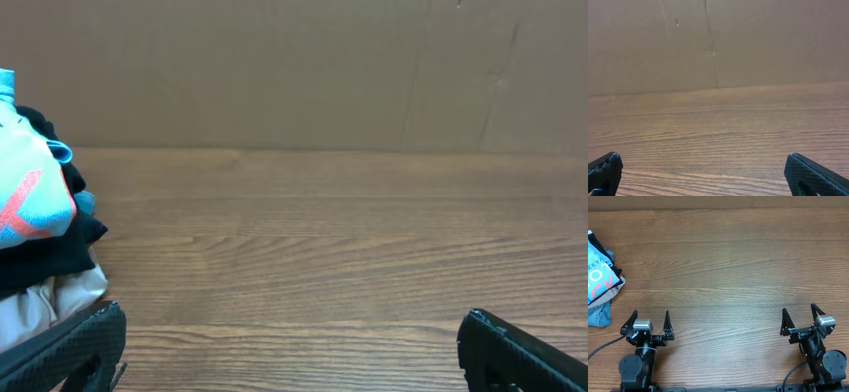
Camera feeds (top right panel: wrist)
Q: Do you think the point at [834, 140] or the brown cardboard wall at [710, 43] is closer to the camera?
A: The point at [834, 140] is closest.
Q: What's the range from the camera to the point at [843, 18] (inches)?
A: The depth is 19.7 inches.
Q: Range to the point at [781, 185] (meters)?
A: The camera is 0.278 meters from the point at [781, 185].
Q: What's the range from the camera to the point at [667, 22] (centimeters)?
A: About 55.2 centimeters from the camera.
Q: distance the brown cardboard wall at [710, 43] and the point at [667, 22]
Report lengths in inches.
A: 6.1 inches
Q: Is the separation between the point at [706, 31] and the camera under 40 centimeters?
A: No.
